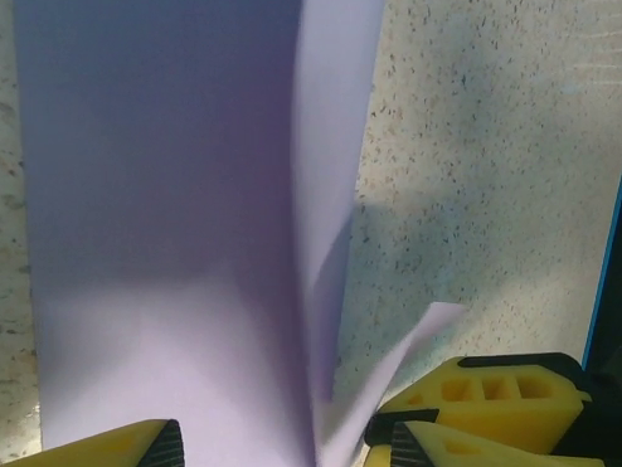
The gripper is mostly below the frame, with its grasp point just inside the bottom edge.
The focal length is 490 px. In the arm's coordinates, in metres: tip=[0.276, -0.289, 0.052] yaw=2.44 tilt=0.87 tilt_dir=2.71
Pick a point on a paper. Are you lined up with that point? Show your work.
Paper: pixel (194, 95)
Where the gripper would land if lowered vertically: (161, 376)
Gap right in the picture ≈ 0.013 m
Gap up in the picture ≈ 0.066 m
Picture right, in the arm's axes = (cos(yaw), sin(yaw)) = (cos(2.44), sin(2.44)) = (-0.764, 0.645)
Picture up, in the arm's axes = (-sin(yaw), cos(yaw)) = (-0.645, -0.764)
Move = gap right · picture right + gap up · picture up = 0.013 · (-0.764, 0.645) + 0.066 · (-0.645, -0.764) = (-0.053, -0.042) m
New position = tip + move = (0.276, -0.289) + (-0.053, -0.042) = (0.223, -0.331) m
Length of the move = √((-0.053)² + (-0.042)²) = 0.068 m
Lined up (within 0.02 m)? 0.068 ≥ 0.02, so no
